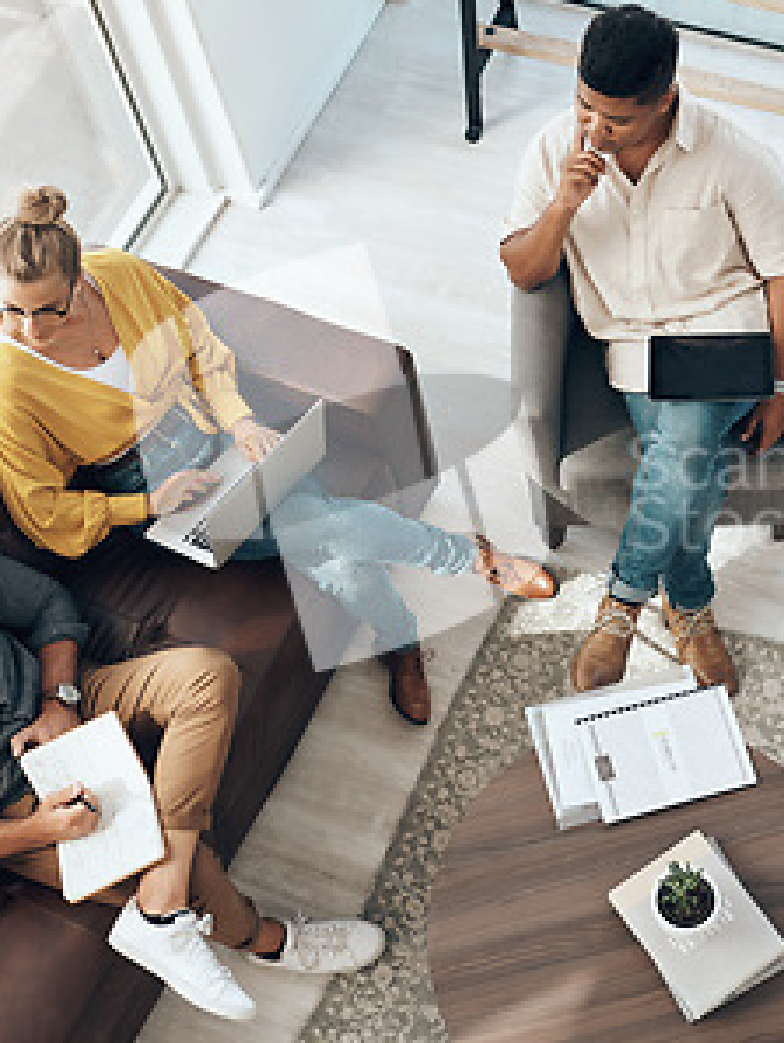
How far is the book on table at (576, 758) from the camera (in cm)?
226.6
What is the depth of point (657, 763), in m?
2.25
